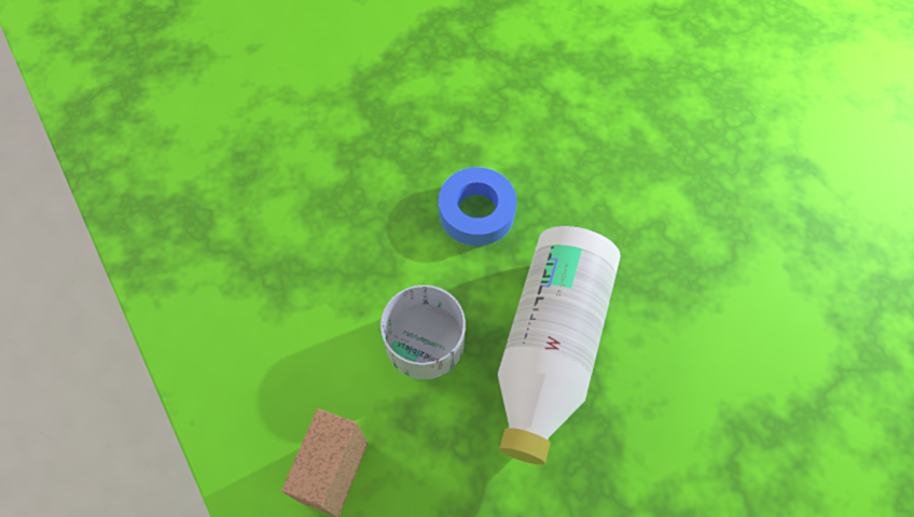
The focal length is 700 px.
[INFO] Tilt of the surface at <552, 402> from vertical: 54°
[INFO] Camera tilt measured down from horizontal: 64°
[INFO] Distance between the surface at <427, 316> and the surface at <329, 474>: 0.146 meters
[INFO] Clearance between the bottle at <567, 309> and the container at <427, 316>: 0.029 meters
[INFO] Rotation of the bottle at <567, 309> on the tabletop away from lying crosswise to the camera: 72°
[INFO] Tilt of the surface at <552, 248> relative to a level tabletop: 39°
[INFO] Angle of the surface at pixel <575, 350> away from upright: 62°
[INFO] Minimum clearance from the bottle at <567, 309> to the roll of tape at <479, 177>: 0.029 meters
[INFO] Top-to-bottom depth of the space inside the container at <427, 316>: 0.033 meters
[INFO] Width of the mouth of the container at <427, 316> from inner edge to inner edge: 0.055 meters
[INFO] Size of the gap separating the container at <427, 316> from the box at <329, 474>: 0.053 meters
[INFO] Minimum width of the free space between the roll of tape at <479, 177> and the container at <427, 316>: 0.056 meters
